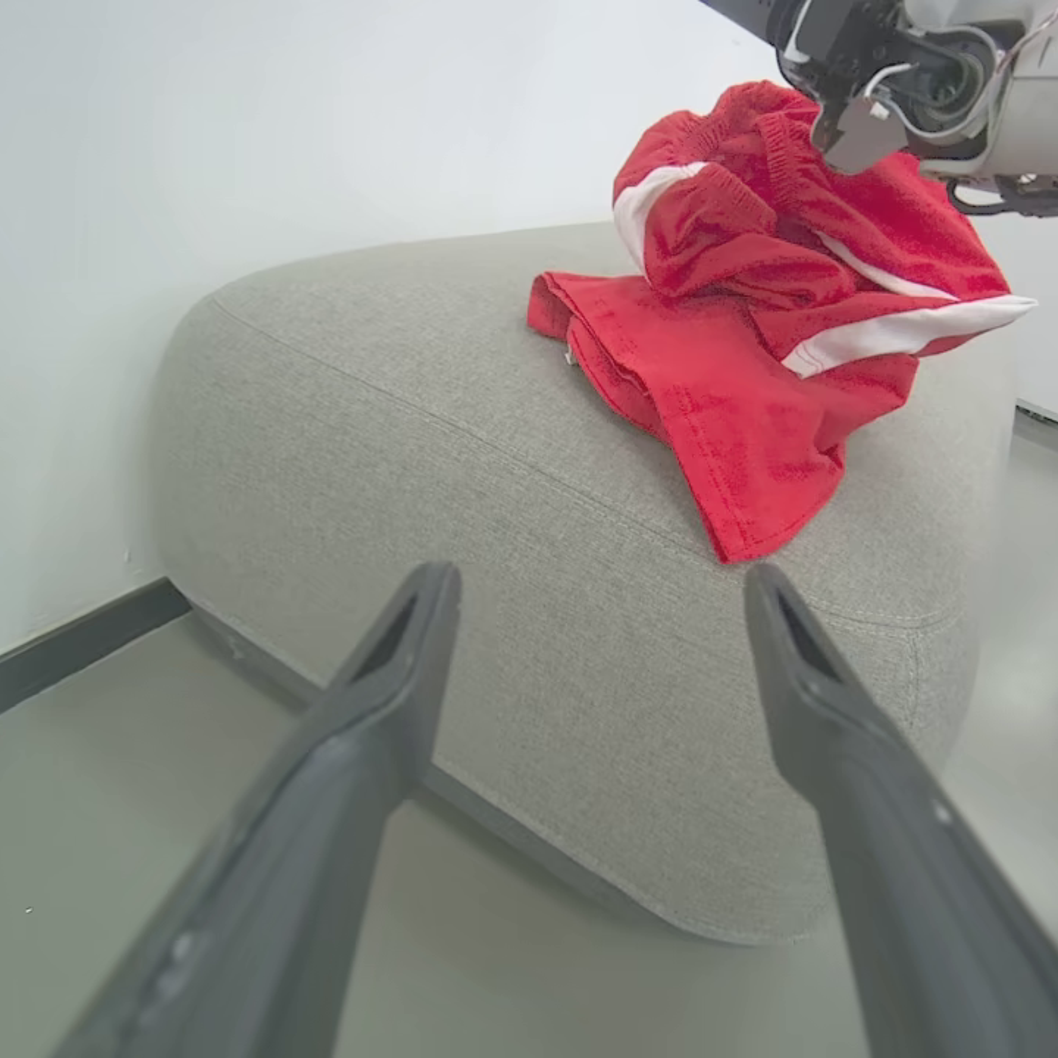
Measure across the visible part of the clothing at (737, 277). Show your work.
Physical size ≈ 21.7 cm
Endpoints: (624, 162), (876, 419)
Size in pixels = √((876 − 624)² + (419 − 162)²) = 360 px
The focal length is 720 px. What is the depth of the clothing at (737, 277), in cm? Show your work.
Distance from the camera = focal length × physical size / size in pixels = 720 × 21.7 / 360 = 43.4 cm
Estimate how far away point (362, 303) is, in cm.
46.9
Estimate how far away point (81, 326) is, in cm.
48.3
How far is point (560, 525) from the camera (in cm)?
38.6
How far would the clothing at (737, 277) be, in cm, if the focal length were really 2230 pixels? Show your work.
Distance from the camera = focal length × physical size / size in pixels = 2230 × 21.7 / 360 = 134.4 cm
